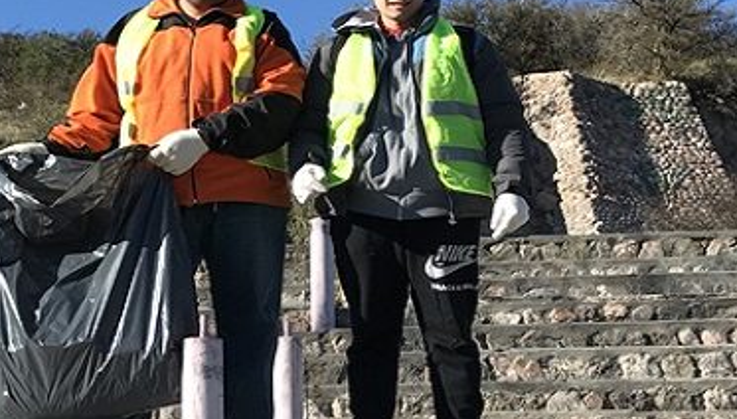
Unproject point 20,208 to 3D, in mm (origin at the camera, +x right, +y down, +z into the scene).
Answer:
(-901, -2, 3085)

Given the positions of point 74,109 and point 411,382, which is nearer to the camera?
point 74,109

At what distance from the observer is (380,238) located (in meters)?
3.37

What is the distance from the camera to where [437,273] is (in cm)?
329

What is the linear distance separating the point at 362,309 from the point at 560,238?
5999 mm

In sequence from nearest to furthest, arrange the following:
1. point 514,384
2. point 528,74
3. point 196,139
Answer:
point 196,139
point 514,384
point 528,74

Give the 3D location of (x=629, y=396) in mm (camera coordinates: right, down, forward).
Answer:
(1151, 823, 5458)

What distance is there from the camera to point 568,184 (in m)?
18.2

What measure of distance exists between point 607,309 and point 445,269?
12.2ft

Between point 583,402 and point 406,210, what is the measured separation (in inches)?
96.2

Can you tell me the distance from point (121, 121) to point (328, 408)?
2.33m

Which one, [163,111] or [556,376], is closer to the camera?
[163,111]

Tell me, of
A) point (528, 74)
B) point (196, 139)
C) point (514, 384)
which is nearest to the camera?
point (196, 139)

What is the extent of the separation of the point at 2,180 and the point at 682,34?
2034 centimetres

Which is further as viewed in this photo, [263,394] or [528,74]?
[528,74]

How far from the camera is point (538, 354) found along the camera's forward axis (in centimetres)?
599

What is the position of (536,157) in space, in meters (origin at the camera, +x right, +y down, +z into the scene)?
(2.49, -0.79, 18.10)

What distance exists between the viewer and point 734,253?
28.6ft

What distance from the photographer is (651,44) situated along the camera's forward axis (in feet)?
72.3

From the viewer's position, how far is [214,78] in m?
3.32

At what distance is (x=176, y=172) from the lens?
10.2ft

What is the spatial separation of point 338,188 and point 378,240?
0.18 meters

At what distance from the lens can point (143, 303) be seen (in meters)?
2.93
